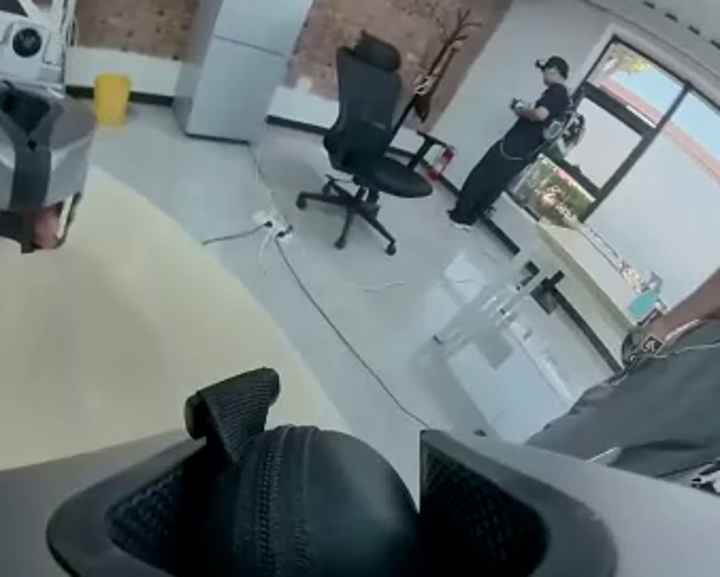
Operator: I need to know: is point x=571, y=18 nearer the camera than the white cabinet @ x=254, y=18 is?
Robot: No.
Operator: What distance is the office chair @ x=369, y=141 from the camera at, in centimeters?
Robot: About 172.8 cm.
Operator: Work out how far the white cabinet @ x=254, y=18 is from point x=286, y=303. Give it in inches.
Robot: About 65.9 in apart.
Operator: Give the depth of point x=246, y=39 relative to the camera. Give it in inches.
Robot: 61.0 in from the camera.
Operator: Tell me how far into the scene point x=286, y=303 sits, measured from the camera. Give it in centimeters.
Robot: I'd estimate 138.3 cm.
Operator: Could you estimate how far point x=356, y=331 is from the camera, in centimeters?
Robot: Approximately 148.2 cm.
